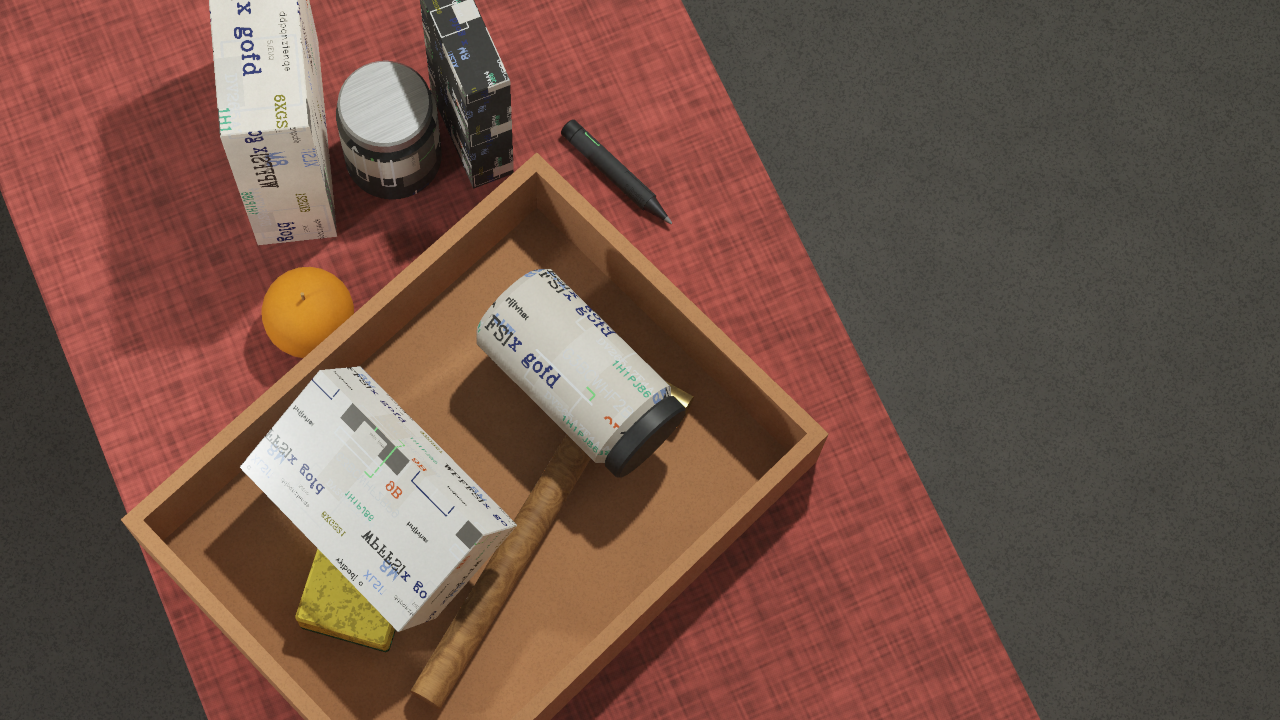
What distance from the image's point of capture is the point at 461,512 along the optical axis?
1509 mm

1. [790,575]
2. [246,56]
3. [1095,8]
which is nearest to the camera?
[246,56]

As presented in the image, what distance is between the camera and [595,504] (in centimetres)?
164.3

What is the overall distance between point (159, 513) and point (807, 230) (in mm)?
982

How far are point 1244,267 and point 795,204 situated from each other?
0.482m

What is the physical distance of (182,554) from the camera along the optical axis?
1619 mm

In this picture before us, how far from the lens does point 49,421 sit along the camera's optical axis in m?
2.272

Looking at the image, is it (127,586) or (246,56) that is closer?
(246,56)

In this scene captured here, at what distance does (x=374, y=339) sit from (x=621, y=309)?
0.188 metres

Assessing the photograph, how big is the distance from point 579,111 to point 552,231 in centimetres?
10.4

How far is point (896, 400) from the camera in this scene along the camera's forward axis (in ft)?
7.593

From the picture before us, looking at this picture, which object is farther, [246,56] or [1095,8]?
[1095,8]

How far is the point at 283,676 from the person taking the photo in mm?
1523

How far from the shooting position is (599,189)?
1.722 m

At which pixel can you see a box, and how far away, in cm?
(377, 496), 152.7 cm

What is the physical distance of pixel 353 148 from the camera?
1.635 metres

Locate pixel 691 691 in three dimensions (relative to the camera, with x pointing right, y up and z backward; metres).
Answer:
(0.037, -0.238, -1.606)

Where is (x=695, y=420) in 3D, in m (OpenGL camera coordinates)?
(0.041, -0.045, -1.665)
